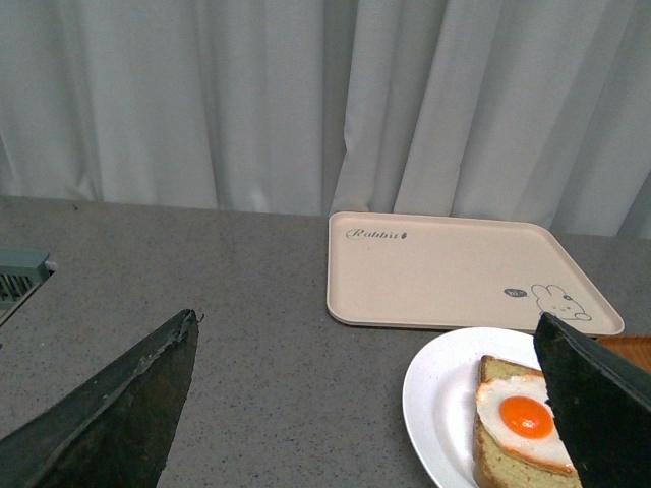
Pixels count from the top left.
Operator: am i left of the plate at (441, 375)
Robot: yes
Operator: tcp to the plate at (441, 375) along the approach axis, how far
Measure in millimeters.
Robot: 214 millimetres
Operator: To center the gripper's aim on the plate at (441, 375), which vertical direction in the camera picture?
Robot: down
